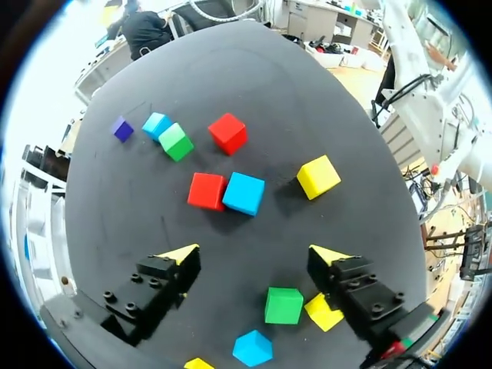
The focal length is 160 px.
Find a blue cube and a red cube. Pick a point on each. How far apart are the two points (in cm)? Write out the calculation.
Blue cube: at (243, 193), depth ≈ 14.3 cm
Red cube: at (207, 191), depth ≈ 14.5 cm
Offset across the image ≈ 3.4 cm
Depth offset = 14.5 − 14.3 = 0.2 cm
Straight-line distance = √(offset across the image² + depth offset²) = √(3.4² + 0.2²) = 3.4 cm
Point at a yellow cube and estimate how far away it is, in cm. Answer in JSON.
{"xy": [317, 175], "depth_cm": 14.1}
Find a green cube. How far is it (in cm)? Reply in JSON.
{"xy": [284, 304], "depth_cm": 11.3}
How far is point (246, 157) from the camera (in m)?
0.185
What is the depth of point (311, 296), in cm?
13.7
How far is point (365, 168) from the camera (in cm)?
17.3
